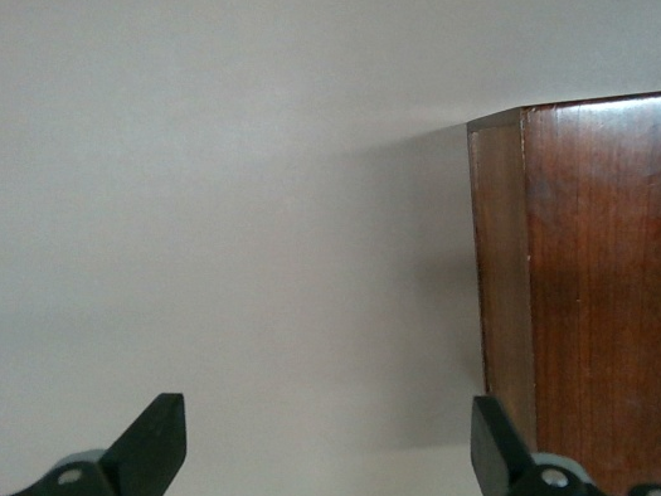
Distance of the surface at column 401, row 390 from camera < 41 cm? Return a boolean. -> false
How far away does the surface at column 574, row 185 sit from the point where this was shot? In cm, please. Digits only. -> 35.6
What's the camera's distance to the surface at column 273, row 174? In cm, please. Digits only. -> 59.1
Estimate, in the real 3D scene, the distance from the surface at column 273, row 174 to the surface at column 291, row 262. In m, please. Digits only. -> 0.110
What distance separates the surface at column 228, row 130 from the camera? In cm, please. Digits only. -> 58.6
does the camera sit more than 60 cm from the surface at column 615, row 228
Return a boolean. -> false
